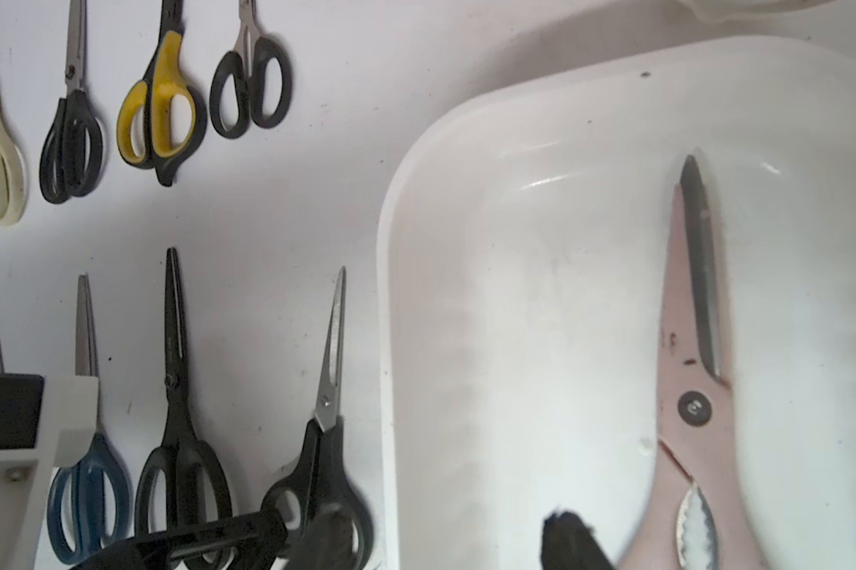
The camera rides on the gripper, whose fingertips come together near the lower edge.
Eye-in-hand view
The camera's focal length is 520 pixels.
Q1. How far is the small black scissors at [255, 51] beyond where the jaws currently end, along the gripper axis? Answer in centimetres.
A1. Approximately 25.4 centimetres.

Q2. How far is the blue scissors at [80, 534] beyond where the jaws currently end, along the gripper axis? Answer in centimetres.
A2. Approximately 14.7 centimetres.

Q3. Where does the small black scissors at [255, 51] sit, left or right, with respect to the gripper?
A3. Left.

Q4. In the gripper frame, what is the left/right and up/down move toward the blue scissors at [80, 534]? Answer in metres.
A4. Left by 0.220 metres, down by 0.204 metres.

